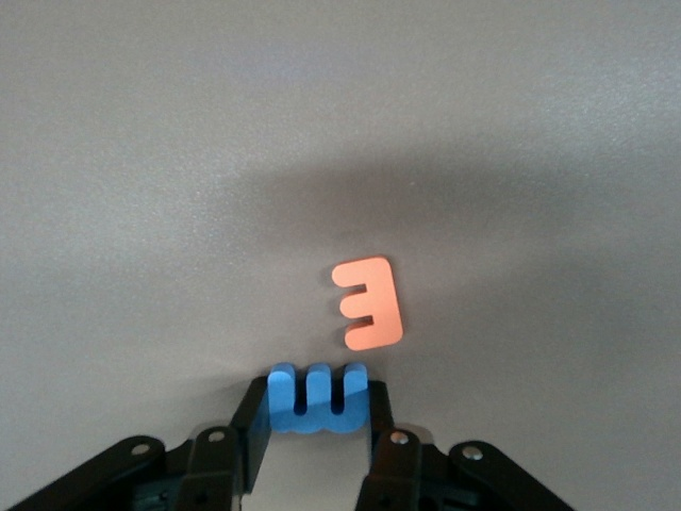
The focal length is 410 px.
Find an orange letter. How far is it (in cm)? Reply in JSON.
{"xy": [377, 302], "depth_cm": 14.4}
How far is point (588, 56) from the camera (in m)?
0.137
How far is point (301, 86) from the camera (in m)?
0.140
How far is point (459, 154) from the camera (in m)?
0.143
